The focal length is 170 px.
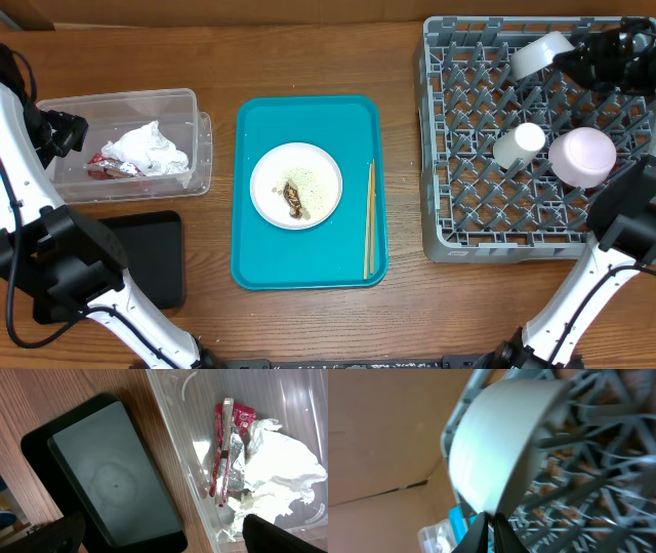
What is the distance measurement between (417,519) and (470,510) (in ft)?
3.261

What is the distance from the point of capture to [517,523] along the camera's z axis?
0.315 metres

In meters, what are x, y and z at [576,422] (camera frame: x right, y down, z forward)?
(0.102, -0.045, 0.196)

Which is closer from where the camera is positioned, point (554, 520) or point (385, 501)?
point (554, 520)

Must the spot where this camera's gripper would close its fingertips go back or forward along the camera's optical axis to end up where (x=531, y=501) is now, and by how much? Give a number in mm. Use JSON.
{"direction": "forward", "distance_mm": 100}

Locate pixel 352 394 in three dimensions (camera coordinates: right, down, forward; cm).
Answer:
(-21.5, -10.3, 25.7)

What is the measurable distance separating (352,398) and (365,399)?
1.6 centimetres

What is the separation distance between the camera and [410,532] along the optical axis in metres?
1.098

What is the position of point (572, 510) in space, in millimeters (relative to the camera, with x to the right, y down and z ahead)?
(112, 70, 228)

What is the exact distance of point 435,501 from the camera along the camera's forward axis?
895 millimetres

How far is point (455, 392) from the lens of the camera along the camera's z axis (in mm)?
339

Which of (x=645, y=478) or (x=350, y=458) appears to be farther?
(x=350, y=458)

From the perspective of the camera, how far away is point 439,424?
0.432 m

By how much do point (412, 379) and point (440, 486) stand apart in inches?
22.21

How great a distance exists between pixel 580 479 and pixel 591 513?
43 mm

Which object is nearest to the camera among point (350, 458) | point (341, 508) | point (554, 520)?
point (554, 520)

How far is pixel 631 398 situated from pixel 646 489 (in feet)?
0.285

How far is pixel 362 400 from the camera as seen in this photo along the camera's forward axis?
27.5cm

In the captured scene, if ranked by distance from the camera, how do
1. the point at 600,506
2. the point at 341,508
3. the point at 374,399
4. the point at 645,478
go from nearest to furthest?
the point at 645,478 → the point at 600,506 → the point at 374,399 → the point at 341,508

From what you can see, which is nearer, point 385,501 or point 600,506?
point 600,506

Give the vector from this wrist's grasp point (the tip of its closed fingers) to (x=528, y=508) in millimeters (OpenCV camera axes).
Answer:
(43, 19, 91)

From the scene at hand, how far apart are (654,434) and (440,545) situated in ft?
2.849

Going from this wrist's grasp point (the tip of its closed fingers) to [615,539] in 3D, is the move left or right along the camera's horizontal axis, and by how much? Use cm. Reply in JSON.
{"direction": "right", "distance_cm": 12.0}

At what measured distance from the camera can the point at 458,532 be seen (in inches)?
25.28

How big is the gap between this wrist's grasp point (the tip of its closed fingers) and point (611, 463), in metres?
0.155

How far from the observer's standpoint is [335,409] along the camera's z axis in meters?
0.272

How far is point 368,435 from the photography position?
369mm
